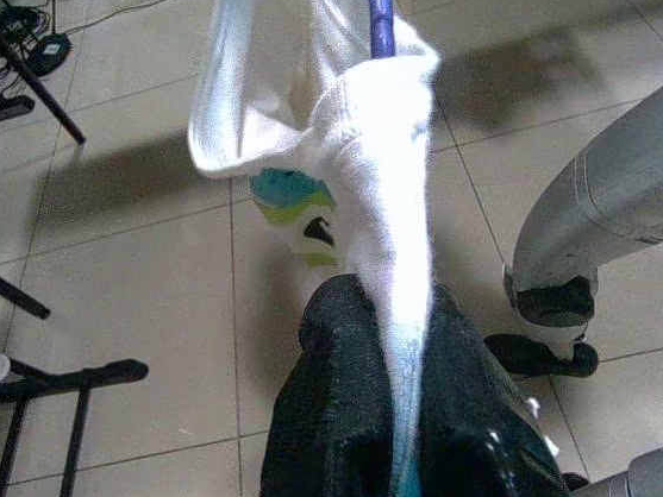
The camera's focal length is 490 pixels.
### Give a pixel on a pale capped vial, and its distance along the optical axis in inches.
pale capped vial not found

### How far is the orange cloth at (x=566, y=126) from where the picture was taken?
not found

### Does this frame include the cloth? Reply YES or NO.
YES

